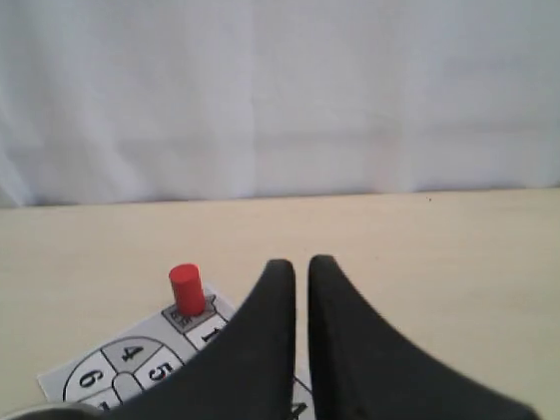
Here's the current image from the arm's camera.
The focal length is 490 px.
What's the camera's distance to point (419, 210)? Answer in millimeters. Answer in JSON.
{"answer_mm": 739}
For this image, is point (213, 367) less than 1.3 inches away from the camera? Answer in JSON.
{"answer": false}
